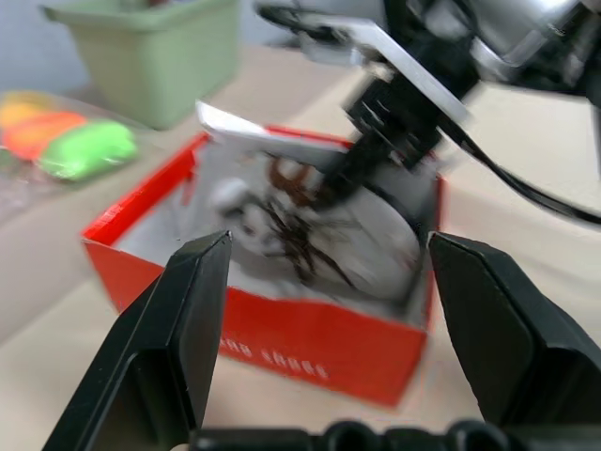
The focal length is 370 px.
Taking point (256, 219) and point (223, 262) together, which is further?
point (256, 219)

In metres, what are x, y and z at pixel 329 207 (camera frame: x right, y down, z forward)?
(0.017, -0.012, 0.231)

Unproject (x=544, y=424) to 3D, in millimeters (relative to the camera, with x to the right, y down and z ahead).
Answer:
(42, 35, 64)

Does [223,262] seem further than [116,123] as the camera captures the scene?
No

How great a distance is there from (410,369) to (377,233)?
0.267ft

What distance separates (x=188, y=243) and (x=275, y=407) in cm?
15.5

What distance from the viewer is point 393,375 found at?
0.19 meters

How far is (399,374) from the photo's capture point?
0.18 meters

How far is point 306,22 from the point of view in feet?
0.58

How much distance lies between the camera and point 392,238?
22.6 centimetres

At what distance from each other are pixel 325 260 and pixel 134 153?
27.3cm

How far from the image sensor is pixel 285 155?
24.0 cm

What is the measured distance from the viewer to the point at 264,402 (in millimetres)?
212

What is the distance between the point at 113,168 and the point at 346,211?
11.15 inches

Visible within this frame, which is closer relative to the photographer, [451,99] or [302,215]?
[451,99]

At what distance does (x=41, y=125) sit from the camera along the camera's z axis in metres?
0.41

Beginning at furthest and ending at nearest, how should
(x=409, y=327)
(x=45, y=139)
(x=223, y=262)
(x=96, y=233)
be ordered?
(x=45, y=139) → (x=96, y=233) → (x=409, y=327) → (x=223, y=262)

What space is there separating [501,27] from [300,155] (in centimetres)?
12.6

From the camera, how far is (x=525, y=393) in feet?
0.21

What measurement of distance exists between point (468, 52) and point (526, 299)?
0.543 feet

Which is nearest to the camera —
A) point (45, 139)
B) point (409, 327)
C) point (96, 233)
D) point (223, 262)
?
point (223, 262)

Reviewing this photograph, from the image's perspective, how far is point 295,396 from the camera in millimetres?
214

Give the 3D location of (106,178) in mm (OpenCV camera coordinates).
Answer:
(-202, -49, 384)
